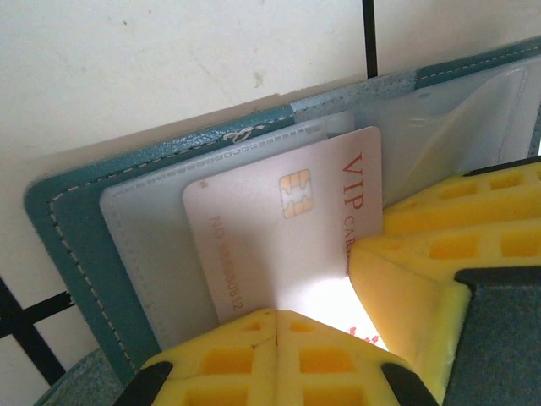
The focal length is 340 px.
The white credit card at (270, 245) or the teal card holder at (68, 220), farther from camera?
the white credit card

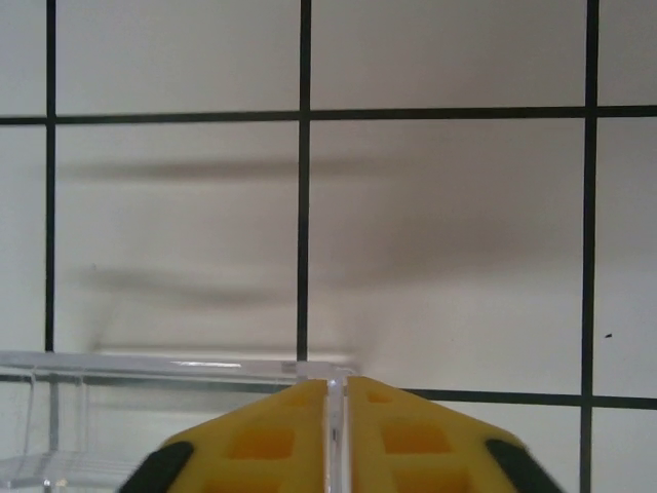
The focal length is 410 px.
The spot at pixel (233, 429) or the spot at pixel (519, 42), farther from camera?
the spot at pixel (519, 42)

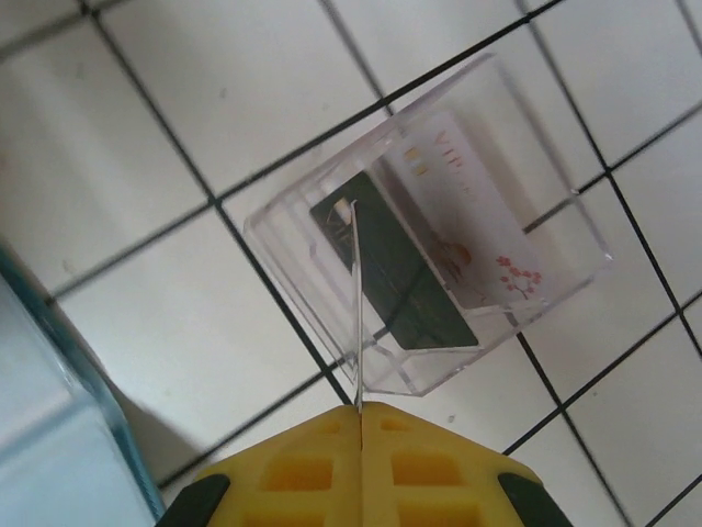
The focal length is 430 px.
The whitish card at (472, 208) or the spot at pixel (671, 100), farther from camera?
the spot at pixel (671, 100)

